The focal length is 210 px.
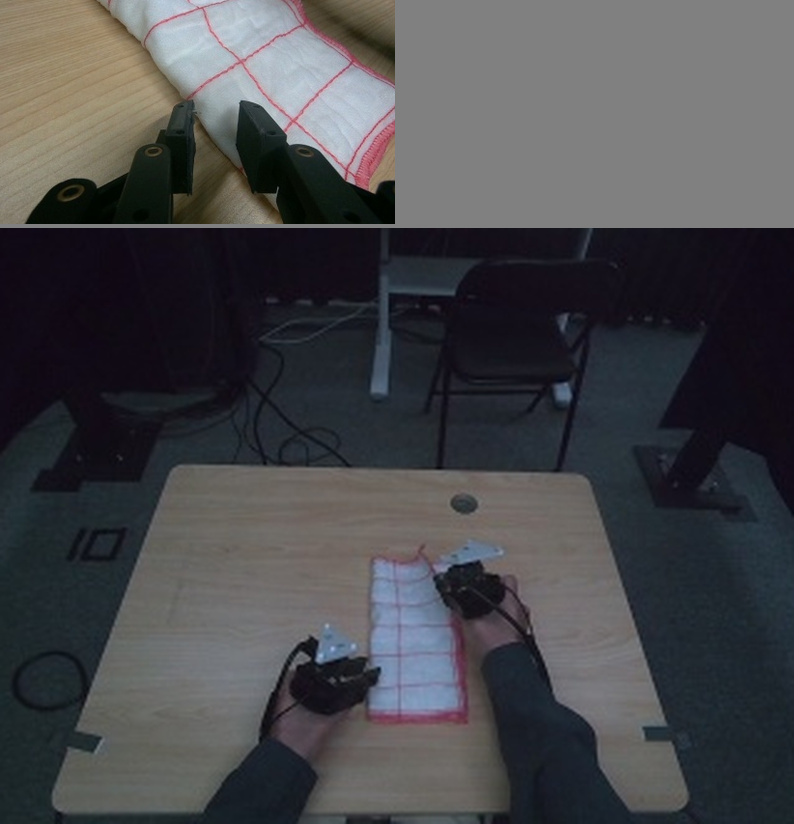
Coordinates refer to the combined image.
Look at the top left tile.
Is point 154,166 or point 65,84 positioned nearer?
point 154,166

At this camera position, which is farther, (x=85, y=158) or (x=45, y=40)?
(x=45, y=40)

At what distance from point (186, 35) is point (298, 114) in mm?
84

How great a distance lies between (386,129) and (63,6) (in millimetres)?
235

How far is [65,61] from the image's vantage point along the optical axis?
0.403 feet

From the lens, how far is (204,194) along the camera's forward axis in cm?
9.9

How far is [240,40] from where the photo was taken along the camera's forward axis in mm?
140

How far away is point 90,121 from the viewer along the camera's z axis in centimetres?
10.7

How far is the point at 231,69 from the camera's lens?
12.9 cm

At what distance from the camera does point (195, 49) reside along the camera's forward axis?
0.418ft

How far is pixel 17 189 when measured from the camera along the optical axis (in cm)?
8.7

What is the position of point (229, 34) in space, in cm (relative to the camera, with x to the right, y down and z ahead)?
(2.1, -5.1, 13.9)

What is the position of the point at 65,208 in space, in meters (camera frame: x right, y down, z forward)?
(-0.033, 0.024, 0.051)

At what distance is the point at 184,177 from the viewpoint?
7.5 centimetres

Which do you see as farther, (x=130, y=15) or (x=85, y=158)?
(x=130, y=15)

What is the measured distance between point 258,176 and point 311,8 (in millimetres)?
200

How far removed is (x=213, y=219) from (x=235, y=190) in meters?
0.017

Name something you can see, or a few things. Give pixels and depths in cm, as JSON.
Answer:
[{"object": "cloth", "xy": [262, 64], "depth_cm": 13.8}]
